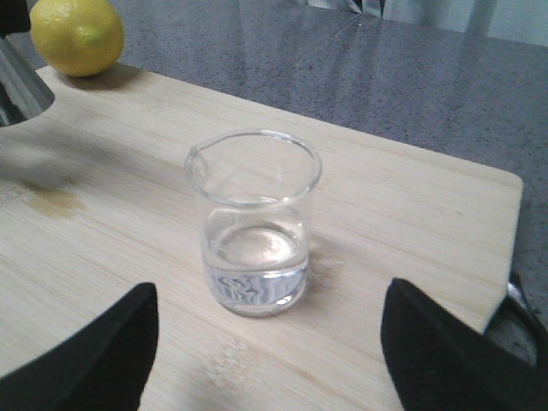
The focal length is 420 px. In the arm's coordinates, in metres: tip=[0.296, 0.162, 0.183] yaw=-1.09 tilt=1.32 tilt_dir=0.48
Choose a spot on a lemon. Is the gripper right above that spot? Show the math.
Lemon: at (77, 34)
Where the gripper would land: (280, 395)
Gap right in the picture ≈ -0.137 m
Gap up in the picture ≈ 0.234 m
Picture right, in the arm's axes = (cos(yaw), sin(yaw)) = (cos(-1.09), sin(-1.09)) = (0.462, -0.887)
Picture up, in the arm's axes = (-sin(yaw), cos(yaw)) = (0.887, 0.462)
Move = gap right × picture right + gap up × picture up = -0.137 × (0.462, -0.887) + 0.234 × (0.887, 0.462) = (0.144, 0.230) m
Goal = tip + move = (0.296, 0.162) + (0.144, 0.230) = (0.440, 0.392) m
Length of the move = √(0.144² + 0.230²) = 0.271 m
Lined up (within 0.02 m)? 0.271 ≥ 0.02, so no
